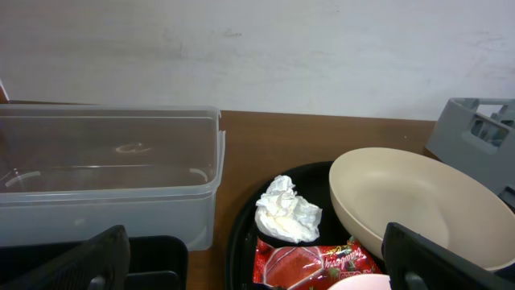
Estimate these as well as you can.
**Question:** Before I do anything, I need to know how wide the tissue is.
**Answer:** 7.6 centimetres

